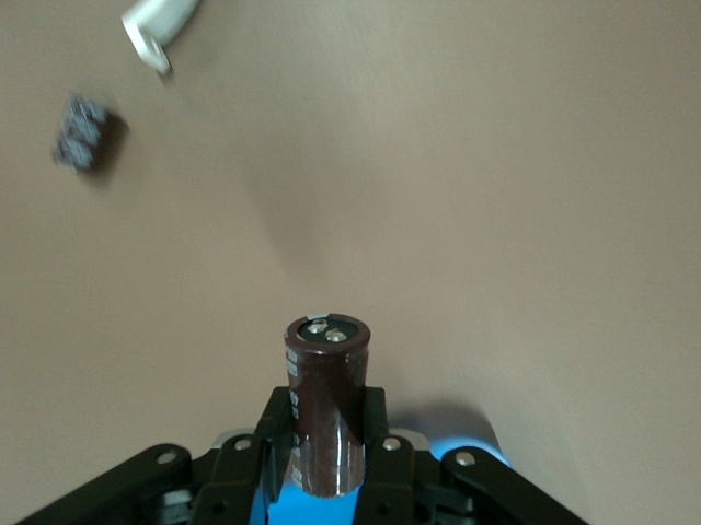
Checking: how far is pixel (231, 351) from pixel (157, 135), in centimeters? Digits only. 16.5
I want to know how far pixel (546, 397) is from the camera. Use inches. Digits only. 11.6
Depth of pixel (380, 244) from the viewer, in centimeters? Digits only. 29.4
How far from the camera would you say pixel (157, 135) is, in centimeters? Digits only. 30.1
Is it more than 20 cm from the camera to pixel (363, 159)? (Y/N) Y
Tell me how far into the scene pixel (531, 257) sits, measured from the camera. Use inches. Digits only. 11.2
